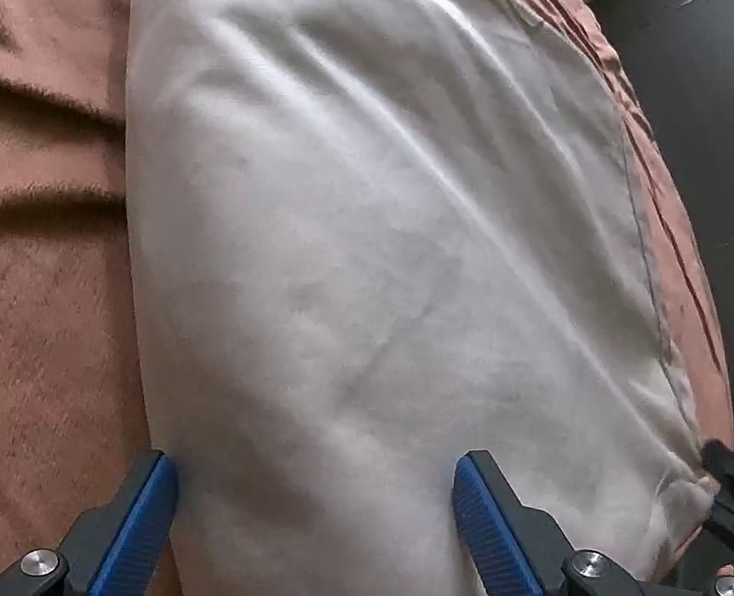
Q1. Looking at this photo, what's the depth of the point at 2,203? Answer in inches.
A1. around 4.8 inches

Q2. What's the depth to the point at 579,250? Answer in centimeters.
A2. around 20.5 centimeters

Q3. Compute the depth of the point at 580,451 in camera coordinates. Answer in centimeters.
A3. around 17.1 centimeters

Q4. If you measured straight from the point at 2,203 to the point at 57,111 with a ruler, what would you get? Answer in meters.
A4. around 0.038 meters

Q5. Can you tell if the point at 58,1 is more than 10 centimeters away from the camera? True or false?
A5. true

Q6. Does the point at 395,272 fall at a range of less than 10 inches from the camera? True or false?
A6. true

